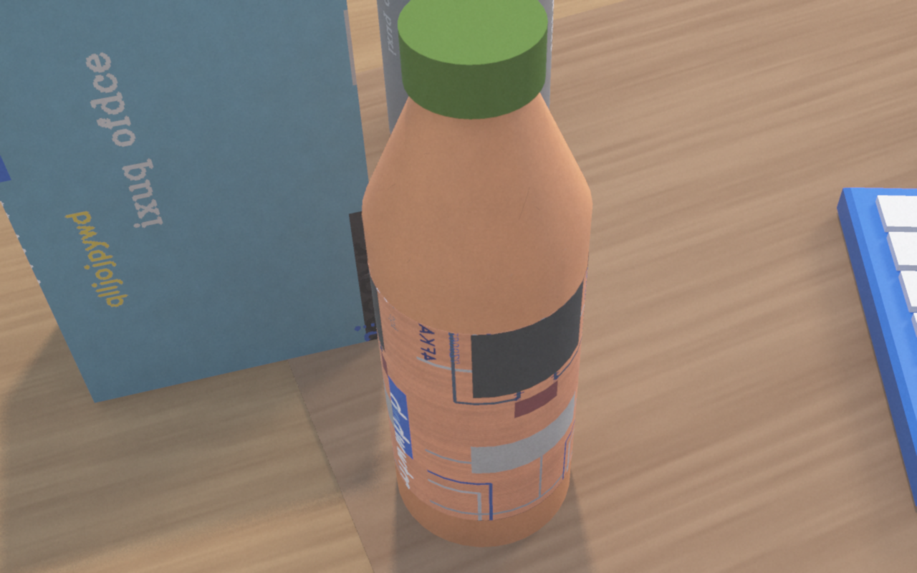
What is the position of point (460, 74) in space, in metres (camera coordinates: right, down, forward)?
(0.000, -0.041, 0.202)

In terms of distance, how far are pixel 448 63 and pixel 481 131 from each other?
0.061ft

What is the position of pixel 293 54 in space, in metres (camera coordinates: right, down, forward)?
(-0.043, -0.061, 0.276)

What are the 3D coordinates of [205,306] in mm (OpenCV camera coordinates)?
(-79, 6, 332)

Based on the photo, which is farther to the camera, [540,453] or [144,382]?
[144,382]

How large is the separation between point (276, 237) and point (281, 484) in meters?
0.077

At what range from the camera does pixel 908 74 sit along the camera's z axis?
460mm

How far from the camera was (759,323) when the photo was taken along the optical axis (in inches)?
14.38

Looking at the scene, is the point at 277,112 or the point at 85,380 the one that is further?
the point at 85,380

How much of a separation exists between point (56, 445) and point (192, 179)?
0.107 meters

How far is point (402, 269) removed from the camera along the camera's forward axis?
233 millimetres

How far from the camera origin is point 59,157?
0.915 feet

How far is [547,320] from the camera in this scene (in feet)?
0.800

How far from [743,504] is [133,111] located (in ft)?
0.680

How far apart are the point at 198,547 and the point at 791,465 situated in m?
0.181

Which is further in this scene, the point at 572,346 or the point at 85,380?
the point at 85,380

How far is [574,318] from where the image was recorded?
0.255m

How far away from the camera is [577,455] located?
0.330 meters

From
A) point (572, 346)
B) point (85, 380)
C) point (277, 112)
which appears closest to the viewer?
point (572, 346)

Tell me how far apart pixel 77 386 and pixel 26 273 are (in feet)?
0.206

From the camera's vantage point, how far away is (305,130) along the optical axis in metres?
0.294

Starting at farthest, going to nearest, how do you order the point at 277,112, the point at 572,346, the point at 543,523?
1. the point at 543,523
2. the point at 277,112
3. the point at 572,346

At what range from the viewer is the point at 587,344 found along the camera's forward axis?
0.361 metres
